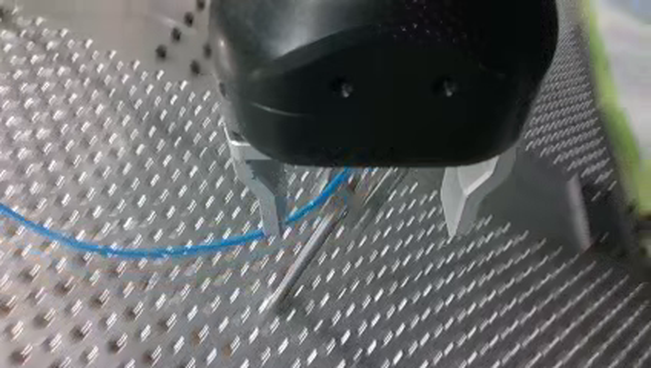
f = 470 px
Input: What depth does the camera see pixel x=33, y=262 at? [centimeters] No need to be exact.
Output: 27 cm.
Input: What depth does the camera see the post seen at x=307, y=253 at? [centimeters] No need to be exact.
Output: 27 cm.
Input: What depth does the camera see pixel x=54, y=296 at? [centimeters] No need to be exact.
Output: 26 cm.
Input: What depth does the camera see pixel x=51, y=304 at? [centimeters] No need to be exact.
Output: 26 cm.
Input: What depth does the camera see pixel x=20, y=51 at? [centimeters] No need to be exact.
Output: 35 cm.
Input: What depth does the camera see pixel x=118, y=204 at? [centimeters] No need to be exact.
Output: 31 cm.
